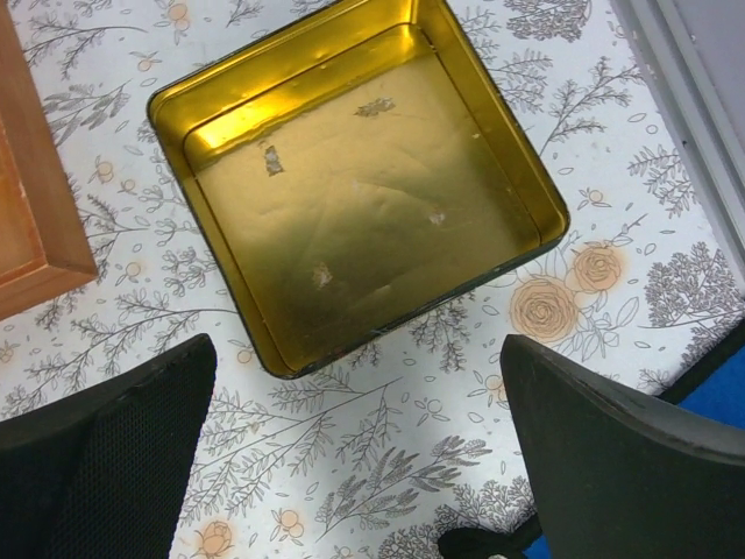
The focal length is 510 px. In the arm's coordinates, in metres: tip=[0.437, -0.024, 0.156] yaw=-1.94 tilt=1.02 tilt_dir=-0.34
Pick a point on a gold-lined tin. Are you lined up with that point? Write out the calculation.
Gold-lined tin: at (364, 188)
Going straight down, the gripper lands at: (376, 352)
Gap right in the picture ≈ -0.006 m
Gap up in the picture ≈ 0.098 m
Picture right, in the arm's axes = (cos(yaw), sin(yaw)) = (cos(-1.94), sin(-1.94)) = (-0.361, -0.933)
Picture up, in the arm's axes = (-sin(yaw), cos(yaw)) = (0.933, -0.361)
Move = gap right · picture right + gap up · picture up = -0.006 · (-0.361, -0.933) + 0.098 · (0.933, -0.361) = (0.094, -0.030) m
Goal = tip + move = (0.437, -0.024) + (0.094, -0.030) = (0.531, -0.054) m
Distance to move = √(0.094² + (-0.030)²) = 0.099 m
Lined up (within 0.02 m)? 0.099 ≥ 0.02, so no
